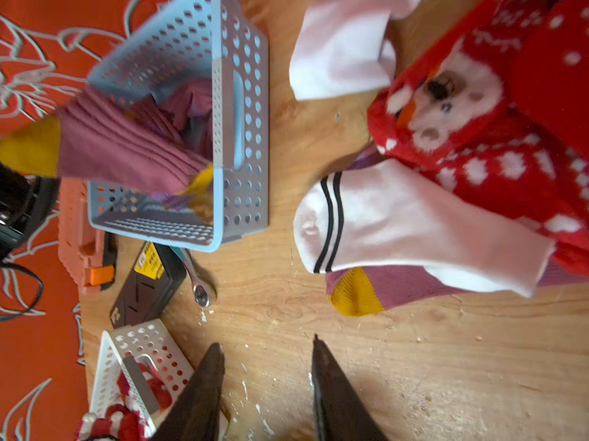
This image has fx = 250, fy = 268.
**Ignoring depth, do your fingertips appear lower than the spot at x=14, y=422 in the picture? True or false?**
false

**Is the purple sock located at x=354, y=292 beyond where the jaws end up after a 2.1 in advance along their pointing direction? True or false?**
true

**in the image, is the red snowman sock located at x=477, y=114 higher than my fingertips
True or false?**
true

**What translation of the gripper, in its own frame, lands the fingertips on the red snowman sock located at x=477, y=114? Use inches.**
right 4.4; up 2.9; forward 3.2

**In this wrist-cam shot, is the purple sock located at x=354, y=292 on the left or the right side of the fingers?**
right

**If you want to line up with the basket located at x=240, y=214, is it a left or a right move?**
left

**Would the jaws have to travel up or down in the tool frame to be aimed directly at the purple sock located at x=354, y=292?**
down

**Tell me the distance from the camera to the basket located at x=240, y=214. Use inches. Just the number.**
8.8

